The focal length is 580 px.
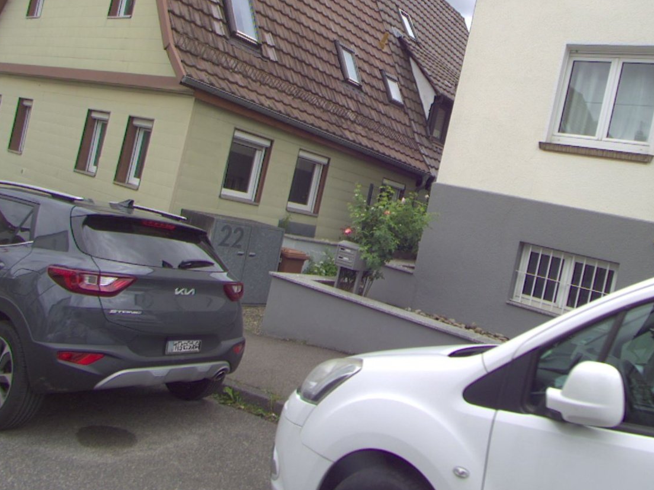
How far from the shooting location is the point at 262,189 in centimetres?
1083

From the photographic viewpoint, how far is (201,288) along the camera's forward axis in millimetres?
4382

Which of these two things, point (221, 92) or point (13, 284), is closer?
point (13, 284)

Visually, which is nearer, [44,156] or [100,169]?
[100,169]

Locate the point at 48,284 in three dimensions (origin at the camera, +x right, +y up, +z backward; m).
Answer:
(-1.66, -0.23, -3.83)

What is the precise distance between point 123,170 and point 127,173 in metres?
0.08

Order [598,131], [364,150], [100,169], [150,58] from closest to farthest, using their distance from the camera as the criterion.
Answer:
1. [598,131]
2. [150,58]
3. [100,169]
4. [364,150]

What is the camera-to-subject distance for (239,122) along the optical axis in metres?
10.1

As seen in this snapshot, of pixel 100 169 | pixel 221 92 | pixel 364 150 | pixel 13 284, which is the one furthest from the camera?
pixel 364 150

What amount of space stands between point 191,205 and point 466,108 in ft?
15.2

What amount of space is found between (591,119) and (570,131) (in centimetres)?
32

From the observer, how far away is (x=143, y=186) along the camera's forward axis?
1023 centimetres

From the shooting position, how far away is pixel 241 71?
10.3 meters

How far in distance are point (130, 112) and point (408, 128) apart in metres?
6.54

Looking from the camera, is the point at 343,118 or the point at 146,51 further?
the point at 343,118

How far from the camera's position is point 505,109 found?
8078mm

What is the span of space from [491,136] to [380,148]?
4.74 meters

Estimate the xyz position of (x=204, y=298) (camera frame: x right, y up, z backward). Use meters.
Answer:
(-0.87, -0.38, -4.43)

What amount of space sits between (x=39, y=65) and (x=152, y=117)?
4.61 m

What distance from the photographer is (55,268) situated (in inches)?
153

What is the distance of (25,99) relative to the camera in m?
13.9

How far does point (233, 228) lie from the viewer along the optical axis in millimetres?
9615

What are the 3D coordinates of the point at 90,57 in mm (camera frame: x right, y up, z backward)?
(-4397, 3418, -11777)
